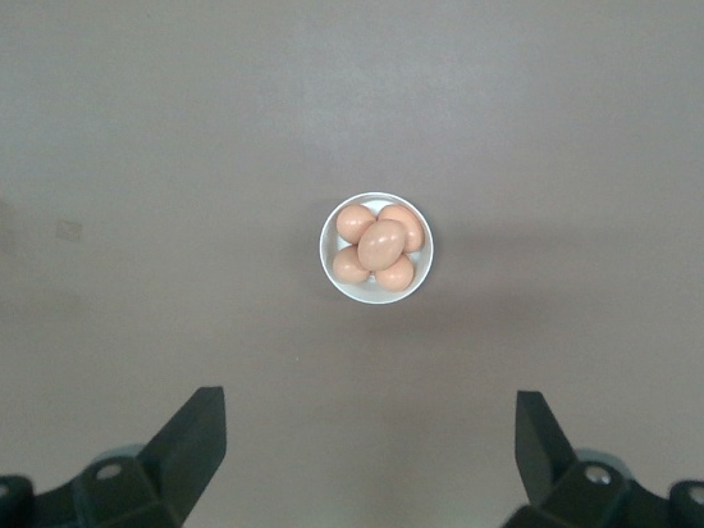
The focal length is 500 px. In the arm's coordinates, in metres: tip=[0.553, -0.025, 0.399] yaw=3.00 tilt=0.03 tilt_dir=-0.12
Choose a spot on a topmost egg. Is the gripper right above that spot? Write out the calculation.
Topmost egg: at (382, 242)
Going straight down, the gripper lands at: (403, 240)
Offset right in the picture ~ -0.021 m
Offset up in the picture ~ -0.001 m
Picture right, in the arm's axes = (cos(yaw), sin(yaw)) = (cos(3.00), sin(3.00)) = (-0.990, 0.141)
Picture up, in the arm's axes = (-sin(yaw), cos(yaw)) = (-0.141, -0.990)
Move = offset right * picture right + offset up * picture up = -0.021 * (-0.990, 0.141) + (-0.001) * (-0.141, -0.990) = (0.021, -0.002) m
Goal = tip + move = (0.553, -0.025) + (0.021, -0.002) = (0.574, -0.027) m
Distance to move = sqrt(0.021**2 + (-0.002)**2) = 0.021 m
Lined up (within 0.02 m)? 0.021 >= 0.02, so no
